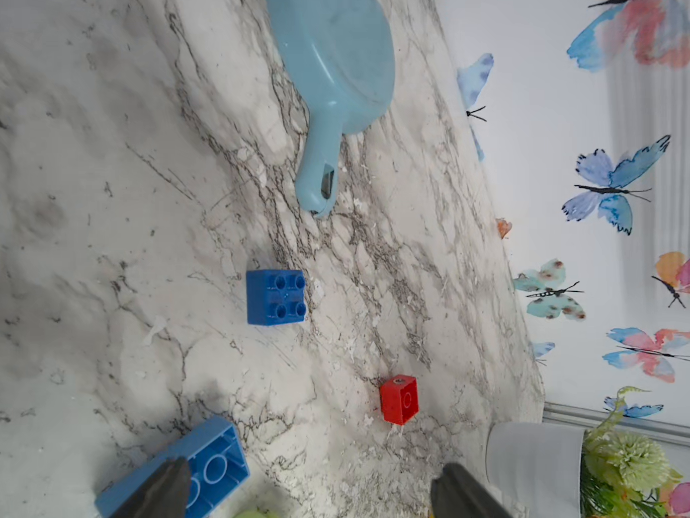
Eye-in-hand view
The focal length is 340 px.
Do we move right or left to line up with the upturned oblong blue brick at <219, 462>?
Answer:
Left.
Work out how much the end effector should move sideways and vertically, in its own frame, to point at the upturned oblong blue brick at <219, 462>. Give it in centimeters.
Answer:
4.5 centimeters left / 6.4 centimeters down.
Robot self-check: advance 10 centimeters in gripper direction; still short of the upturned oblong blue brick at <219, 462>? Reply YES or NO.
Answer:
NO.
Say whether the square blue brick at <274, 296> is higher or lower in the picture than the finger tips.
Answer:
Higher.
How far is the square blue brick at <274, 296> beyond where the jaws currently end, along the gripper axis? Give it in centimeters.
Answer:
11.6 centimeters.
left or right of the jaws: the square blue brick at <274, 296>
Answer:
Left.
